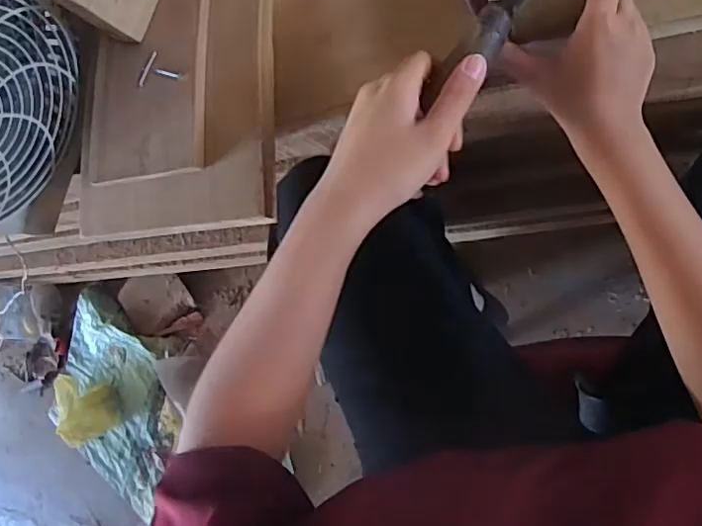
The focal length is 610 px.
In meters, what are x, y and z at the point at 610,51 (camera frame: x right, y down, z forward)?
(0.165, -0.138, 0.352)

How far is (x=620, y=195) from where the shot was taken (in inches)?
14.82

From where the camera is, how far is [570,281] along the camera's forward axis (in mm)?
1052

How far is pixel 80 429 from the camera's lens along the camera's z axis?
1315mm

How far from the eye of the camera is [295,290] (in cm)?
38.8

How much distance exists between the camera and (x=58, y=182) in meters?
0.627

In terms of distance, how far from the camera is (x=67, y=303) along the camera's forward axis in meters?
1.441

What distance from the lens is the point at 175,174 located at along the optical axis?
1.549 feet

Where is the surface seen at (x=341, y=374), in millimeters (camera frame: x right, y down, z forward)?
(-12, 108, 590)

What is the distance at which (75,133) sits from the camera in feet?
1.965

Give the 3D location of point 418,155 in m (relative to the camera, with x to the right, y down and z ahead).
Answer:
(0.040, -0.065, 0.363)

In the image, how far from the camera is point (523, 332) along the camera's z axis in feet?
3.474
